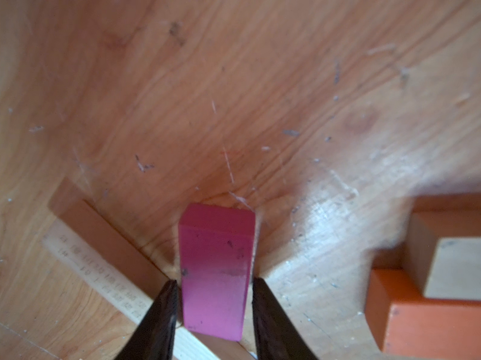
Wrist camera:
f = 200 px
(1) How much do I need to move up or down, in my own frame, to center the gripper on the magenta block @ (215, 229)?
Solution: 38 mm up
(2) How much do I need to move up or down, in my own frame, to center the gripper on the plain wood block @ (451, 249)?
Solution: 41 mm up
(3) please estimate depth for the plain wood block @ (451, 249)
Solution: Roughly 62 mm
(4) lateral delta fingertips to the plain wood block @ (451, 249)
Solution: 72 mm to the right
